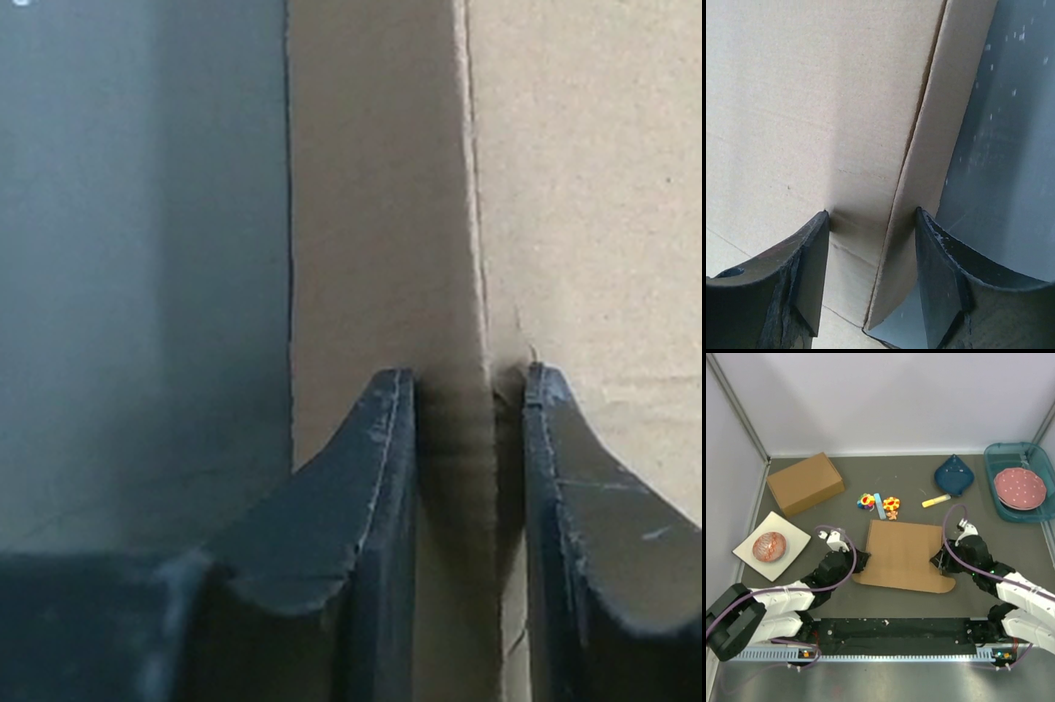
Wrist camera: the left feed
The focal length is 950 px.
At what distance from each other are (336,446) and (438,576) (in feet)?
0.128

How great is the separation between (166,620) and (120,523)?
0.141 meters

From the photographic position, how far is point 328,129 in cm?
17.7

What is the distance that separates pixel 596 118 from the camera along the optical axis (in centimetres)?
15.8

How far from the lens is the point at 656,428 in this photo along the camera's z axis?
157mm

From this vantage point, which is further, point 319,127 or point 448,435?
point 319,127

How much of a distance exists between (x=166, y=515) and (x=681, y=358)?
95mm

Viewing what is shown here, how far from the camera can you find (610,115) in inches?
6.31

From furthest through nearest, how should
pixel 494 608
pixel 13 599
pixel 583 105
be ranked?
pixel 583 105
pixel 494 608
pixel 13 599

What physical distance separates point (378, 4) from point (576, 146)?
44 mm

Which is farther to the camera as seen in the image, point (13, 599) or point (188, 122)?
point (188, 122)

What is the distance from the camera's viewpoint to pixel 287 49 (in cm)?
19.3

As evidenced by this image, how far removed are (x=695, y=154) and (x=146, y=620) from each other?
0.522 ft

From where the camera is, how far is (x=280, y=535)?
0.087 meters

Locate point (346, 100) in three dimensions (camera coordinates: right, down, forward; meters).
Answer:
(-0.001, -0.046, 0.172)

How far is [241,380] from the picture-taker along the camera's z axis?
0.606ft

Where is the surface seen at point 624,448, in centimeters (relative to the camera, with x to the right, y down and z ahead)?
(4.5, 1.6, 15.3)

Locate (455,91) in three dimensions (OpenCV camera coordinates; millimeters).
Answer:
(16, -40, 144)

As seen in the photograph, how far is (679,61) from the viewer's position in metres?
0.170

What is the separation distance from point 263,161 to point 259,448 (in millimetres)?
56

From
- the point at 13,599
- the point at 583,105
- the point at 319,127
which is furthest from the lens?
the point at 319,127

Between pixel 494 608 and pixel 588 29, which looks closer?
pixel 494 608

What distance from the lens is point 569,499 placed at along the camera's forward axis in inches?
3.63
